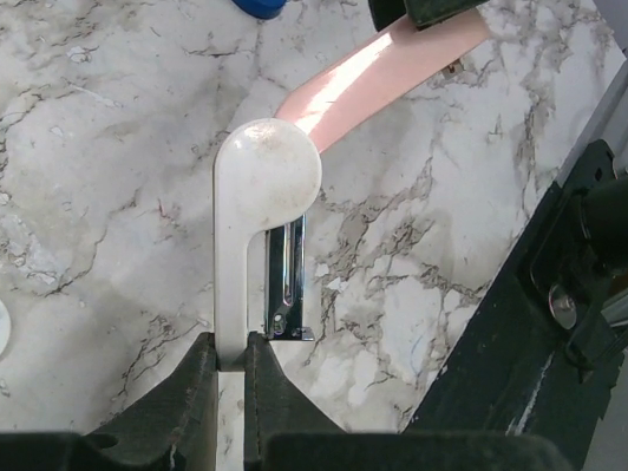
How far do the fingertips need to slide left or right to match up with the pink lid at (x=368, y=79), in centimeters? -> Right 3.4 centimeters
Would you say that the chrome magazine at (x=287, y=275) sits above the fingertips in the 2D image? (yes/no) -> Yes
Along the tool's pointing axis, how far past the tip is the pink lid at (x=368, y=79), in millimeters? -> 34 millimeters
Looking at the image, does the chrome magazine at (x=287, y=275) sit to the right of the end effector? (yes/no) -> Yes
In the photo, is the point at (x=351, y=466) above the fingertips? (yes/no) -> No
